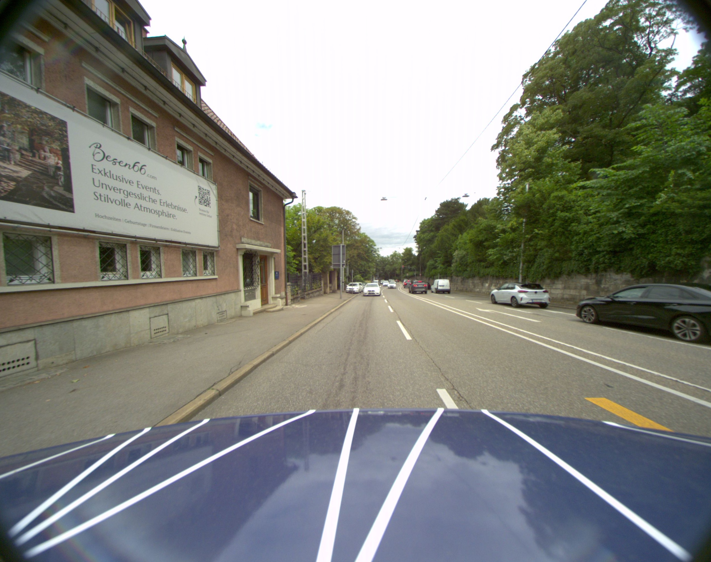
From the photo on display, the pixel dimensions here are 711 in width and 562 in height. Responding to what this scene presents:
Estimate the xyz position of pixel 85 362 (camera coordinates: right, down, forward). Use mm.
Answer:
(-4963, 1433, 4560)

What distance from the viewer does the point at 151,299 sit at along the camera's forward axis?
601cm

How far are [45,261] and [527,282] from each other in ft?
78.5

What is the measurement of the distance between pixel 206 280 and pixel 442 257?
128 feet

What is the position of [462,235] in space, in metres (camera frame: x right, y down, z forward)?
(13.65, -6.22, 32.24)

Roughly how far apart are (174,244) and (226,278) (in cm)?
256

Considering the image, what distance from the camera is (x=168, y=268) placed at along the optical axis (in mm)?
6514

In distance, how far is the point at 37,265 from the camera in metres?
4.07

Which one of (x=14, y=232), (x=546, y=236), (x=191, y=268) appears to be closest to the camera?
(x=14, y=232)

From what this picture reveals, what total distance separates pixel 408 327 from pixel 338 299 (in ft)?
43.9

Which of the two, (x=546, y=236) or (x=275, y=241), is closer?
(x=275, y=241)

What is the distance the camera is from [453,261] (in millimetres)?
36782

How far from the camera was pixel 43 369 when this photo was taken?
3990mm

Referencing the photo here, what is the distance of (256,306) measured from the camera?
11.2 m

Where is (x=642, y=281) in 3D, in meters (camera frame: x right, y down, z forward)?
(12.63, -0.10, 11.05)

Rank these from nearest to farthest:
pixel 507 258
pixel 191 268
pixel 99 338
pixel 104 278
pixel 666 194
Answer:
pixel 99 338 → pixel 104 278 → pixel 191 268 → pixel 666 194 → pixel 507 258

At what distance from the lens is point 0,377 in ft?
11.6

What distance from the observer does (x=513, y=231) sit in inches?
822

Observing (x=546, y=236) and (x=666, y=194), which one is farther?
(x=546, y=236)

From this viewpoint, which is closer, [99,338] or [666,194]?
[99,338]

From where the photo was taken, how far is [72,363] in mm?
4366

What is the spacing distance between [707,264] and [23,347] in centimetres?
1814

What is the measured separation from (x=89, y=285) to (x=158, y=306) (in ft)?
5.22
